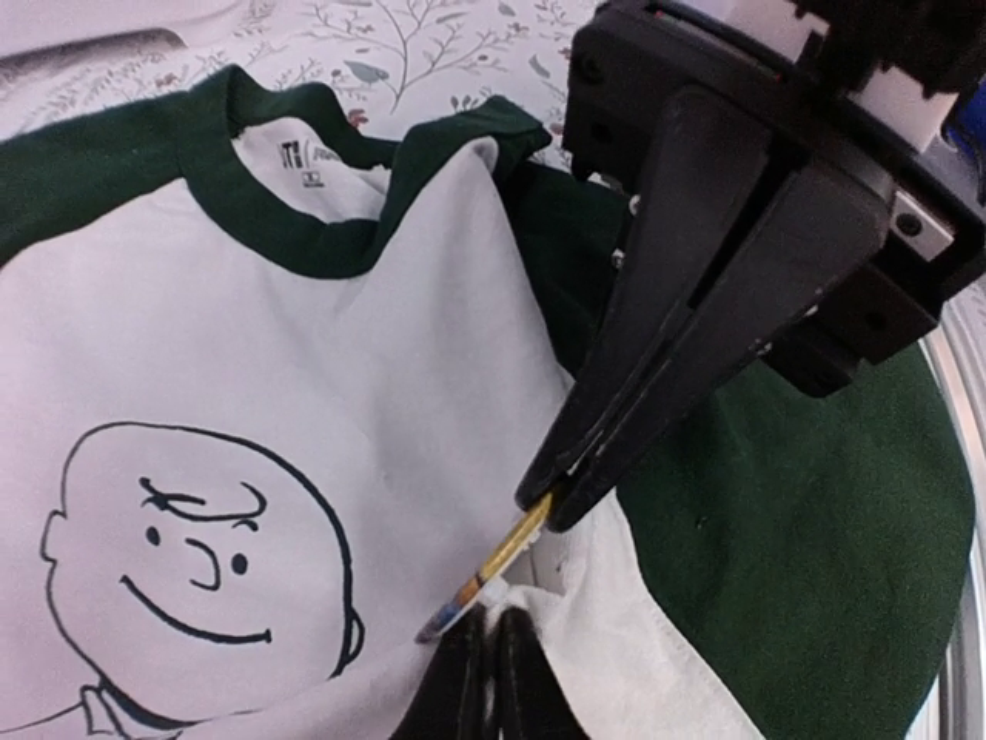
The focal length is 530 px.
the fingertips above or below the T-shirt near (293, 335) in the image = below
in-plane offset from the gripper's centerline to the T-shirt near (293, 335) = left by 2.5 in / up by 1.1 in
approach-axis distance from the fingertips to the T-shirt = 3.4 in
